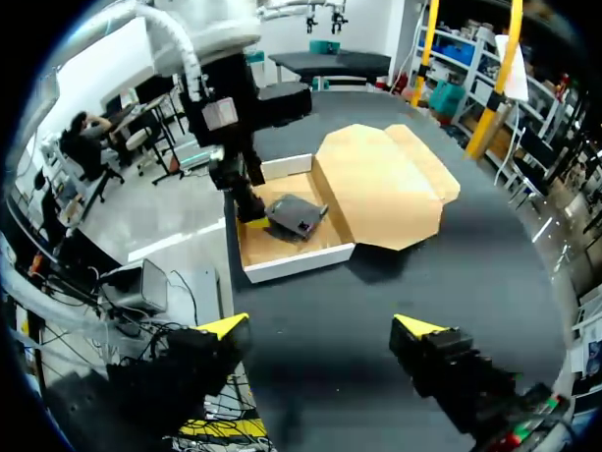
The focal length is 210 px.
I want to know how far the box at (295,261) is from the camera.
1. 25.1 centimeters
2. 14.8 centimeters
1
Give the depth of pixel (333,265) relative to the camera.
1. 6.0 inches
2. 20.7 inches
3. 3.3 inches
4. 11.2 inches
4
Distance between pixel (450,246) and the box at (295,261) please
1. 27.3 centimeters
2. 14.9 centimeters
1
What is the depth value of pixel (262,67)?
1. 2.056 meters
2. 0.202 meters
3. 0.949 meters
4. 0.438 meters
1
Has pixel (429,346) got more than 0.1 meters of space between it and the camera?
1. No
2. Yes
1
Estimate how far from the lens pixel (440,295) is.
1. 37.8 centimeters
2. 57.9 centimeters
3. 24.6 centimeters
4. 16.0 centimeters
3
